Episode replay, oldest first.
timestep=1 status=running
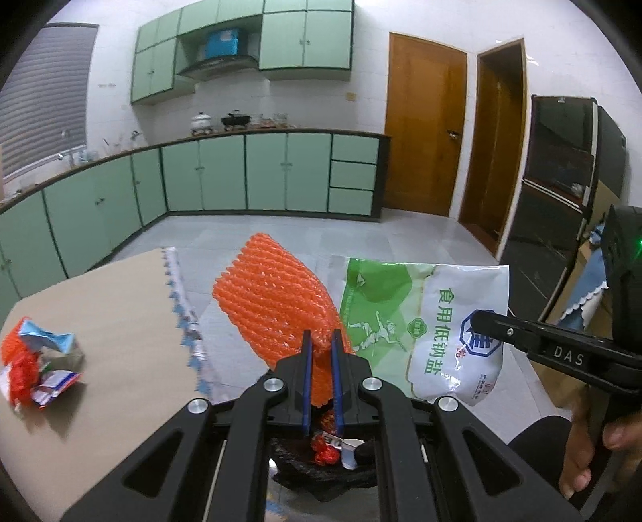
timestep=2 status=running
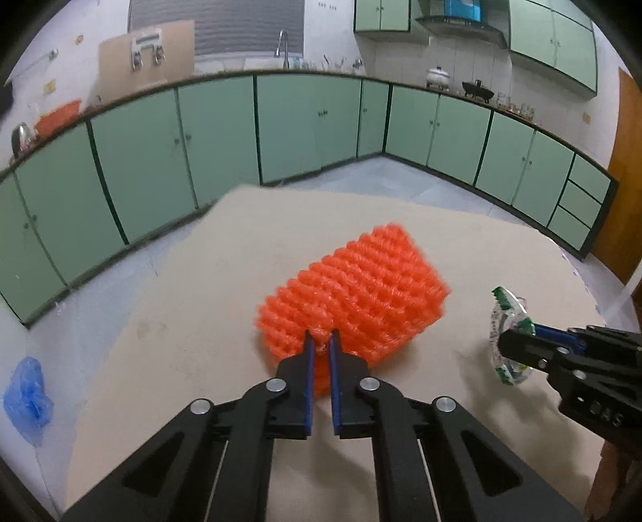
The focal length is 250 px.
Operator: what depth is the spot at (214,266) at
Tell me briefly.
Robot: Around 0.21 m.
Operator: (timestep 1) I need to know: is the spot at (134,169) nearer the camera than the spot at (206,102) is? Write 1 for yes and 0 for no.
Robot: 1
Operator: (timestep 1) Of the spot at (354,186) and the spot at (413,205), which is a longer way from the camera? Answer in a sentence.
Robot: The more distant is the spot at (413,205).
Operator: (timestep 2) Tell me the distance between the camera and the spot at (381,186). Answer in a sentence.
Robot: That's 1.58 m.
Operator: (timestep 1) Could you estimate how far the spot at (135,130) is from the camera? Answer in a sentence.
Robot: Its depth is about 1.72 m.
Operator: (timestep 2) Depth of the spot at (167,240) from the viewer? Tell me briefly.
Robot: About 1.06 m from the camera.
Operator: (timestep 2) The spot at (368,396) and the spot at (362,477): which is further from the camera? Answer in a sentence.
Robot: The farther one is the spot at (362,477).
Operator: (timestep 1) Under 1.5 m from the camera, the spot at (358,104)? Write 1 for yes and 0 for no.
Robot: 0
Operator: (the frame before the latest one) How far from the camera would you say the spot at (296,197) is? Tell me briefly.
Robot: Maybe 1.96 m.
